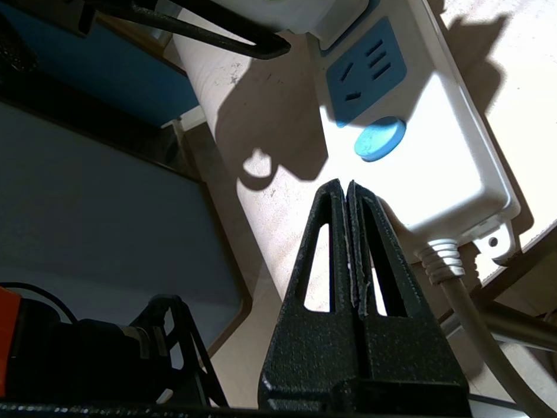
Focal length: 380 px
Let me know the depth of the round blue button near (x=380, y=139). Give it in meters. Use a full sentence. The round blue button near (x=380, y=139) lies at roughly 0.131 m from the camera.
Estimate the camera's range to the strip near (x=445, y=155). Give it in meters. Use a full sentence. Along the camera's viewing axis, the strip near (x=445, y=155) is 0.115 m out.
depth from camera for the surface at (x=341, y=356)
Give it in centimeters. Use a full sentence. From the lens, the surface at (x=341, y=356) is about 7.3 cm away.
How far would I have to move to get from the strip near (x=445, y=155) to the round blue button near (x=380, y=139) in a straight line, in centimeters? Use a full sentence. The Euclidean distance from the strip near (x=445, y=155) to the round blue button near (x=380, y=139) measures 2.4 cm.
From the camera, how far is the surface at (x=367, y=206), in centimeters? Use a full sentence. From where the picture was taken, the surface at (x=367, y=206) is about 11.4 cm away.
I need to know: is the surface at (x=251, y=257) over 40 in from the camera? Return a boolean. true
